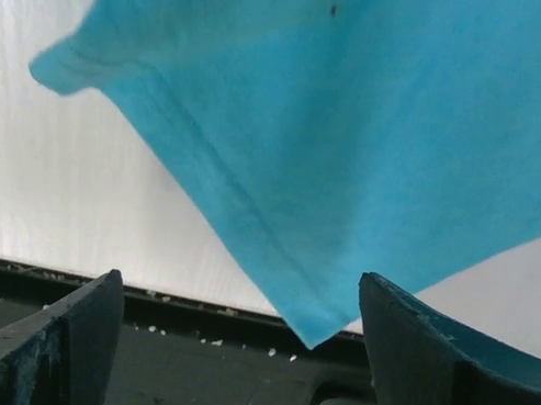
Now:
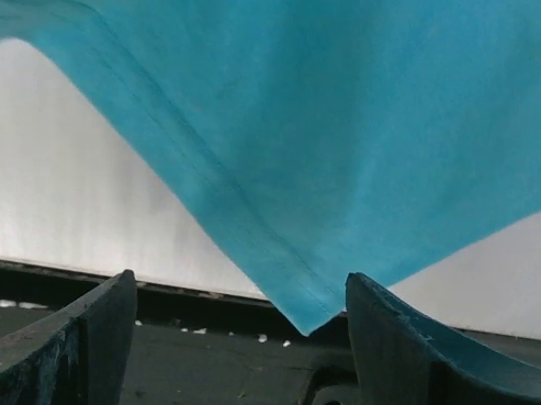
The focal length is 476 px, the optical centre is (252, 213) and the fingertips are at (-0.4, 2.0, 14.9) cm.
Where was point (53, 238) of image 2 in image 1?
[77, 249]
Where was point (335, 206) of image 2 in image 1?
[339, 235]
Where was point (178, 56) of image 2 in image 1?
[218, 107]
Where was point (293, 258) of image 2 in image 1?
[302, 278]
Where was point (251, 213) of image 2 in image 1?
[269, 237]
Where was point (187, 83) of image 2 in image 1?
[223, 128]
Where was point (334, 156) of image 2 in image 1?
[339, 192]
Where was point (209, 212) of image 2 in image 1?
[232, 235]
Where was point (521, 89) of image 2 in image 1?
[495, 143]
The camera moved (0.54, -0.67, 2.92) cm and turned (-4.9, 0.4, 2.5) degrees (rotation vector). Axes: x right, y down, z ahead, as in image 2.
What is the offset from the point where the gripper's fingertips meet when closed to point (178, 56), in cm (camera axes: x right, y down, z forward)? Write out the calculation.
In image 1: (218, 107)
Lens distortion: small
Corrected for the turn = (218, 107) rotated by (4.9, -0.4, -2.5) degrees = (208, 65)
Disparity in x = 208 - 178 = 30 px
Pixels from centre = 208 - 252 = -44 px
Depth = (focal length * move right - pixels from centre * move ahead) / disparity = (476 * 0.54 - (-44) * 2.92) / 30 = (257.04 - (-128.48)) / 30 = 385.52 / 30 = 12.9 cm
Right of the camera = (x - centre x) * depth / focal length = (178 - 252) * 12.9 / 476 = -2.0 cm
Down from the camera = (y - centre y) * depth / focal length = (56 - 213) * 12.9 / 476 = -4.3 cm
From the fingertips = (right, down, depth) - fingertips = (-2.0, -4.3, 12.9) - (-0.4, 2.0, 14.9) = (-1.6, -6.3, -2.0) cm
Between the fingers? no
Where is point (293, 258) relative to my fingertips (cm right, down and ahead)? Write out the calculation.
In image 1: (302, 278)
Lens distortion: small
Corrected for the turn = (302, 278) rotated by (4.9, -0.4, -2.5) degrees = (300, 235)
Disparity in y = 235 - 258 = -23 px
Pixels from centre = 235 - 213 = 22 px
Depth = (focal length * move down - pixels from centre * move ahead) / disparity = (476 * (-0.67) - 22 * 2.92) / (-23) = (-318.92 - 64.24) / (-23) = -383.16 / (-23) = 16.7 cm
Right of the camera = (x - centre x) * depth / focal length = (293 - 252) * 16.7 / 476 = 1.4 cm
Down from the camera = (y - centre y) * depth / focal length = (258 - 213) * 16.7 / 476 = 1.6 cm
From the fingertips = (right, down, depth) - fingertips = (1.4, 1.6, 16.7) - (-0.4, 2.0, 14.9) = (1.8, -0.4, 1.8) cm
Between the fingers? no
